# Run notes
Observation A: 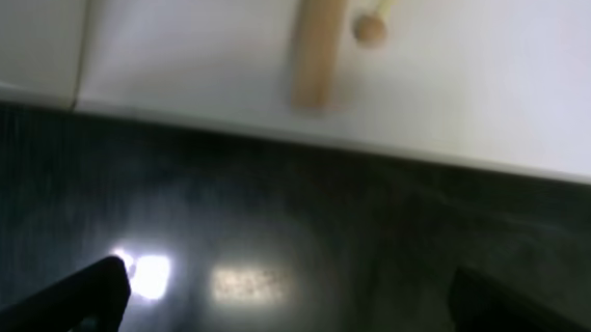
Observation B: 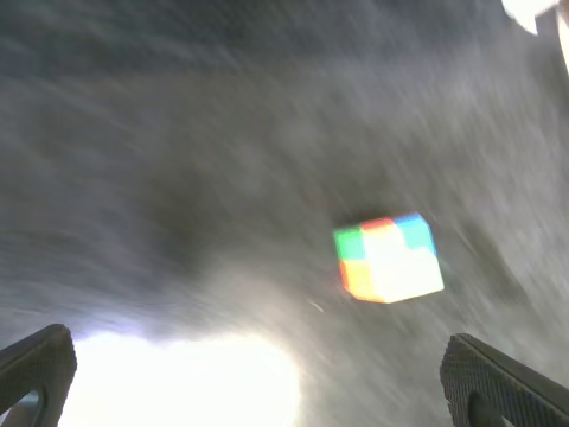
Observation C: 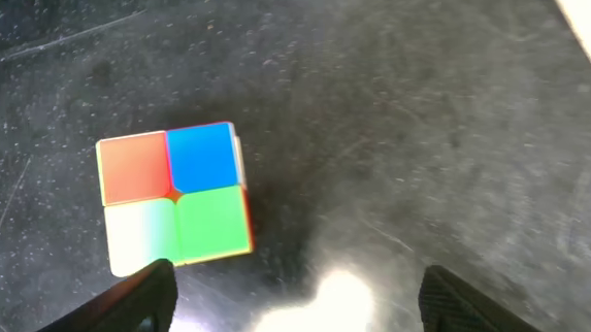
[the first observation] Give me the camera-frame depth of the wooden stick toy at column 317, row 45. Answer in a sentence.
The photo places the wooden stick toy at column 317, row 45 at a depth of 133 millimetres.
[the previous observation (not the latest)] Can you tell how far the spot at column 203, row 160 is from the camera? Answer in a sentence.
Along the camera's viewing axis, the spot at column 203, row 160 is 304 millimetres out.
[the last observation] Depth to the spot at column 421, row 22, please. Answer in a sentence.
The range from the camera to the spot at column 421, row 22 is 208 millimetres.
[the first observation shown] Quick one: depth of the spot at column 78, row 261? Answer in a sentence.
Relative to the camera, the spot at column 78, row 261 sits at a depth of 203 millimetres.
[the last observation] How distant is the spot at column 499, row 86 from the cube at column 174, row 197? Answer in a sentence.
Measured in 3D, the distance from the cube at column 174, row 197 to the spot at column 499, row 86 is 198 millimetres.
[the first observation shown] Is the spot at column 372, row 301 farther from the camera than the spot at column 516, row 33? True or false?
True.
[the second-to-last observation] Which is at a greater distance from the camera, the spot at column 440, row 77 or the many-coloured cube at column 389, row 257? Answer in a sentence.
Seen from the camera, of the spot at column 440, row 77 and the many-coloured cube at column 389, row 257 the further one is the spot at column 440, row 77.
